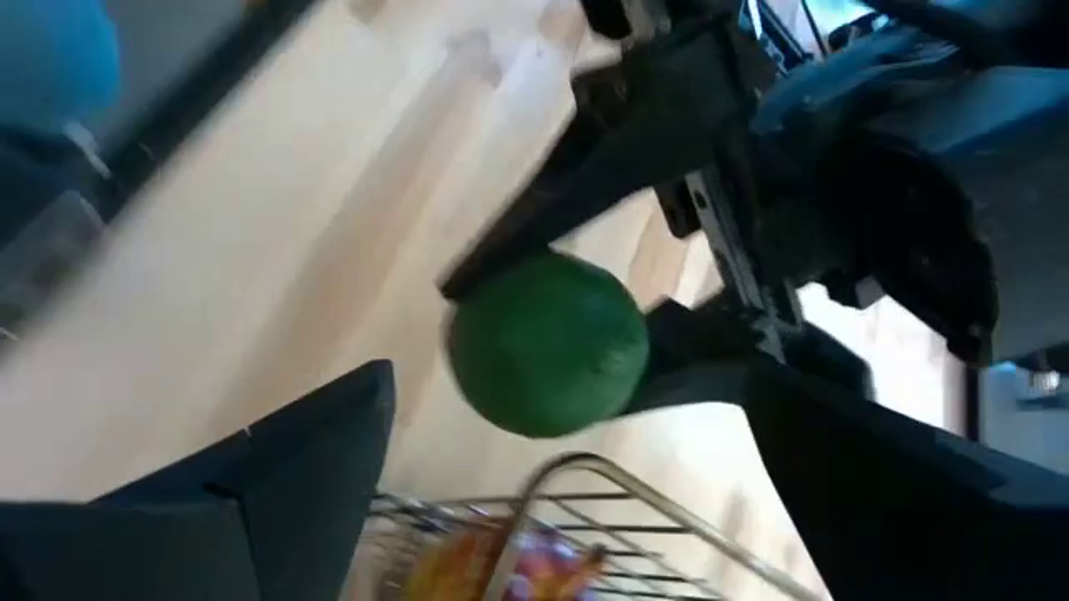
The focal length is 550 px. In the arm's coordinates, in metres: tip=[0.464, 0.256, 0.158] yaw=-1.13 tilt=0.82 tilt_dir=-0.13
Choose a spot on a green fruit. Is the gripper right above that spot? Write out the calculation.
Green fruit: pixel (548, 341)
Going straight down, the gripper lands at: (527, 400)
Gap right in the image: about 0.002 m
Gap up in the image: about 0.013 m
Image right, in the arm's axes = (cos(yaw), sin(yaw)) = (cos(-1.13), sin(-1.13)) = (0.427, -0.904)
Image up, in the arm's axes = (-sin(yaw), cos(yaw)) = (0.904, 0.427)
Move = gap right * image right + gap up * image up = 0.002 * (0.427, -0.904) + 0.013 * (0.904, 0.427) = (0.013, 0.004) m
New position = tip + move = (0.464, 0.256) + (0.013, 0.004) = (0.477, 0.260) m
Length of the move = sqrt(0.013^2 + 0.004^2) = 0.014 m
Lined up (within 0.02 m)? 0.014 < 0.02, so yes
